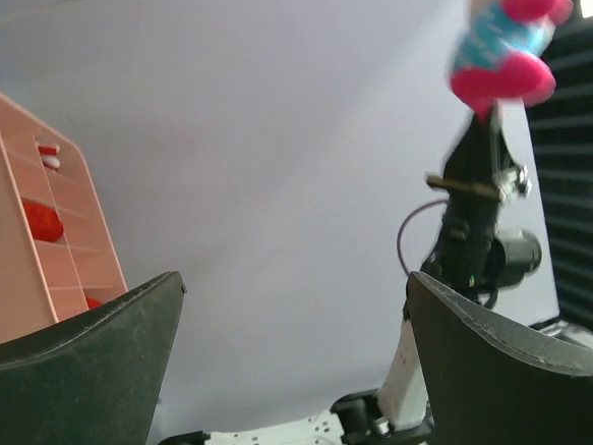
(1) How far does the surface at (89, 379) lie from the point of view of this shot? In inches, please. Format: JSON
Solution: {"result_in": 3.5}
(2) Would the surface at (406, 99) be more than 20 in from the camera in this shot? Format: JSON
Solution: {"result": true}
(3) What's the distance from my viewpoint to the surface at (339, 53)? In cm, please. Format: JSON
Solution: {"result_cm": 78.6}
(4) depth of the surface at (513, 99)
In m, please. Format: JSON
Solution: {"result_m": 0.318}
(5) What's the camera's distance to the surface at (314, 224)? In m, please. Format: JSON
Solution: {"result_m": 0.825}
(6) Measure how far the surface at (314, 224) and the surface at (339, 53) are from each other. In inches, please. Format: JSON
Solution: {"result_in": 13.5}
